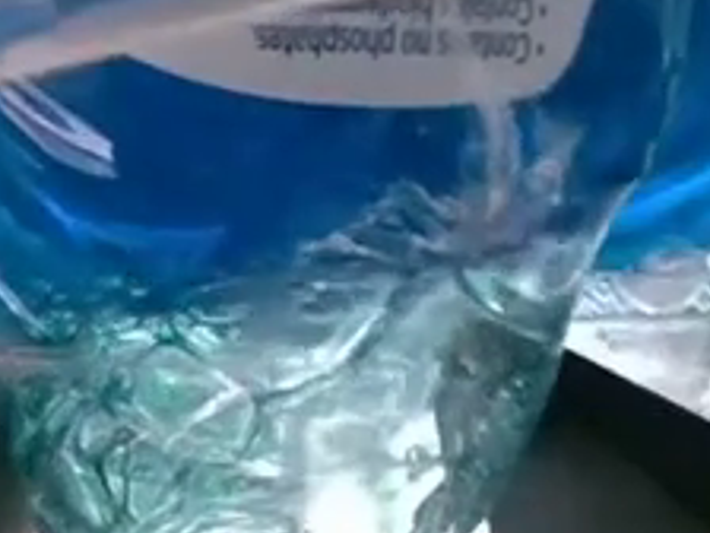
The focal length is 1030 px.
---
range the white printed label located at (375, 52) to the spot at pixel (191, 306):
2.1 centimetres
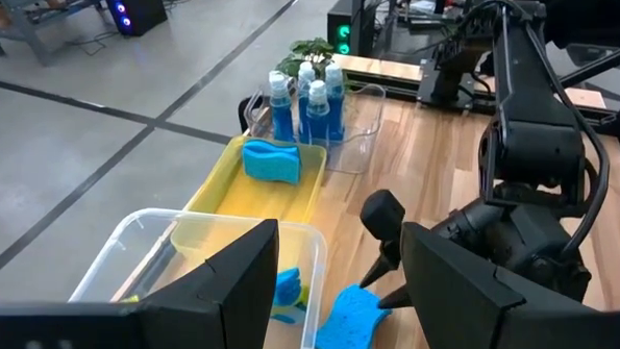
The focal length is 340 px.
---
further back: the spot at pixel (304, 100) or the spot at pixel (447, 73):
the spot at pixel (447, 73)
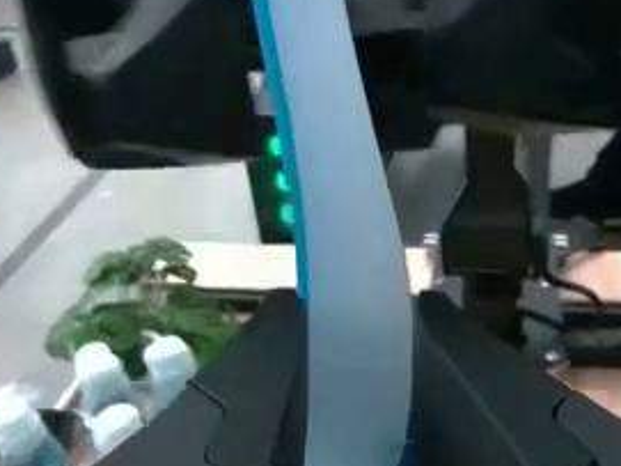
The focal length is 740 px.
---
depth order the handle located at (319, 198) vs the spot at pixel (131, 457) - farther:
the handle located at (319, 198)
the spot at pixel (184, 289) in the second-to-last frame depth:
6.3 centimetres
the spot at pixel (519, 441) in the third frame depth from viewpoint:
6.6 centimetres
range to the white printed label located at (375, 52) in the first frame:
6.9 centimetres
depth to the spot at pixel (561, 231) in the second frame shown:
24.7 centimetres
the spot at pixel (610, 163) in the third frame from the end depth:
7.7 centimetres
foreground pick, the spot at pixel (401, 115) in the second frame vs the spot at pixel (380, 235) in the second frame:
the spot at pixel (380, 235) in the second frame
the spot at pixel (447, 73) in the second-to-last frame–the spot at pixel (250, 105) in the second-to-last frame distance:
44.0 centimetres
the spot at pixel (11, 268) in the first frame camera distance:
7.1 centimetres
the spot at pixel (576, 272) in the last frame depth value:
76.4 centimetres
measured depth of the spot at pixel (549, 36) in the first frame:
7.2 centimetres
